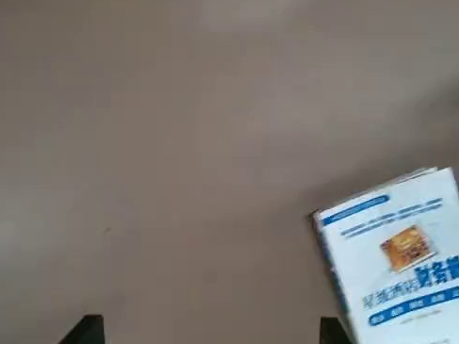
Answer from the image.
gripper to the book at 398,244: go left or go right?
Confirmed: right.
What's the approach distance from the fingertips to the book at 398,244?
28.7 cm from the fingertips.
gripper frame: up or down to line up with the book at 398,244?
Go down.
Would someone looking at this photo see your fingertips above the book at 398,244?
No.
